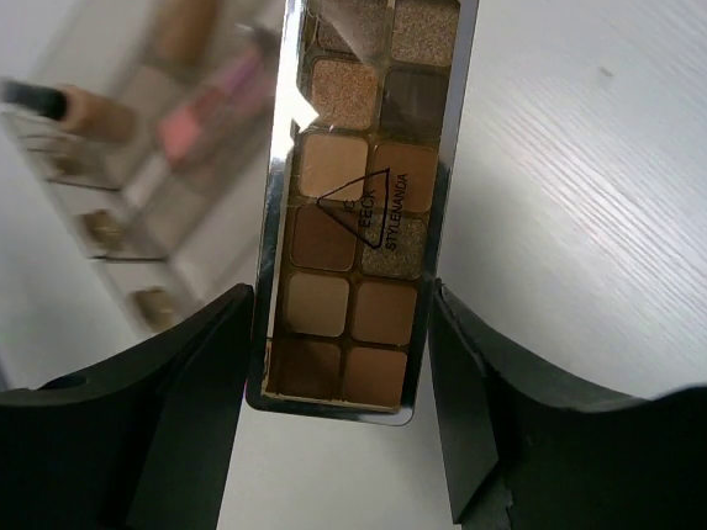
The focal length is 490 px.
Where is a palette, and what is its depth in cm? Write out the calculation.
Location: (378, 43)
Endpoints: (267, 181), (445, 206)
Apparent span = sqrt((445 - 267)^2 + (206 - 181)^2) = 180 px
Physical span: about 5.0 cm
Distance = focal length * physical span / apparent span = 490 * 5.0 / 180 = 13.6 cm
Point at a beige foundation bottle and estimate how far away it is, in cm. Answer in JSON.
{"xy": [185, 21], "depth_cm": 35.0}
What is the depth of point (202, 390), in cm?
9.7
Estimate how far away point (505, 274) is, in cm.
28.7
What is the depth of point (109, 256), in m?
0.346
